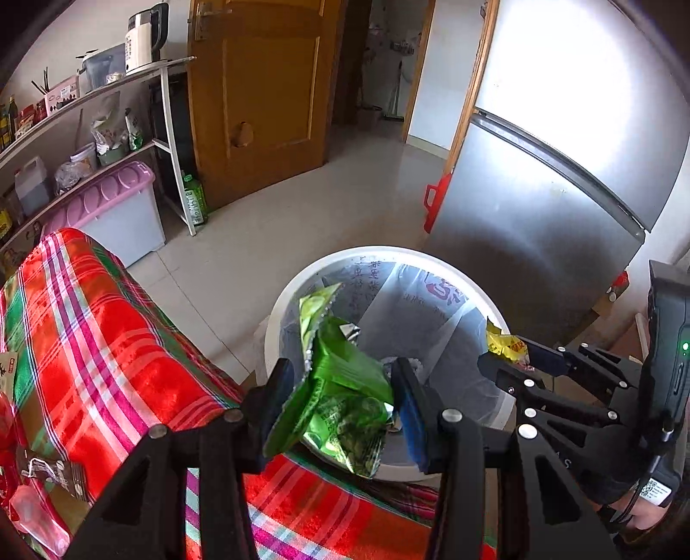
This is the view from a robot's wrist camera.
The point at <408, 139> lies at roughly 81.4 in from the camera.
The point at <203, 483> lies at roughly 1.8 in from the camera.
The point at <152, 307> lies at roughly 10.4 in from the camera.
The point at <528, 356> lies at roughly 6.1 in from the camera.
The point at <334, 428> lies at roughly 3.5 in from the camera.
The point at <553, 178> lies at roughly 14.1 in from the camera.
